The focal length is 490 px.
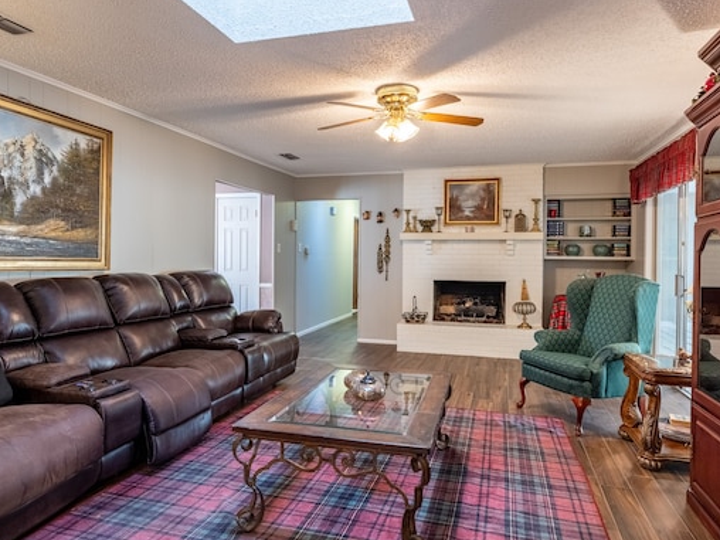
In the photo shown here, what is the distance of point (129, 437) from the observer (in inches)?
101

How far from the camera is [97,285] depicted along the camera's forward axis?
3.44 meters

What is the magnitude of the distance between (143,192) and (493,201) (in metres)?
4.30

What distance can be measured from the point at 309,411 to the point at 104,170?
2.68 m

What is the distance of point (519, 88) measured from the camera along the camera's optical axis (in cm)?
347

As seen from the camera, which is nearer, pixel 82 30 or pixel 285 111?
pixel 82 30

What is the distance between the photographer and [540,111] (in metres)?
4.02

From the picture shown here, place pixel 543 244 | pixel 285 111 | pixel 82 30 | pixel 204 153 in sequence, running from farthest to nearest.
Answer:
1. pixel 543 244
2. pixel 204 153
3. pixel 285 111
4. pixel 82 30

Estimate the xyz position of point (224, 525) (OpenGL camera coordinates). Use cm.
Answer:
(-62, -116, -221)

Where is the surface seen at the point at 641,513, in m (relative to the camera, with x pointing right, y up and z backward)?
(1.36, -1.18, -2.44)

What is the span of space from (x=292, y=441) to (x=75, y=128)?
2919mm

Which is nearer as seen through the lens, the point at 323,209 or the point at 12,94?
the point at 12,94

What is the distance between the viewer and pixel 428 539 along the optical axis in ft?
7.06

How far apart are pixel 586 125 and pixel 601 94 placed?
924 mm

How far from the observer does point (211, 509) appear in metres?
2.35

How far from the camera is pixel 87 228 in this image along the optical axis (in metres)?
3.68

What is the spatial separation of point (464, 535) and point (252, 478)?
975mm

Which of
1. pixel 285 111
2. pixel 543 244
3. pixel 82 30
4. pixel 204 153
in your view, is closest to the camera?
pixel 82 30

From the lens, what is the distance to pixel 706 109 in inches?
93.8

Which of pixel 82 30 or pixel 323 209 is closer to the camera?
pixel 82 30

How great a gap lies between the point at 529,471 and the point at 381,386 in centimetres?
95

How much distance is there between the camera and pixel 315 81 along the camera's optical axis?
3327mm

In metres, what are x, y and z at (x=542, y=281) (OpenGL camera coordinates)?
(2.35, -0.14, -6.43)
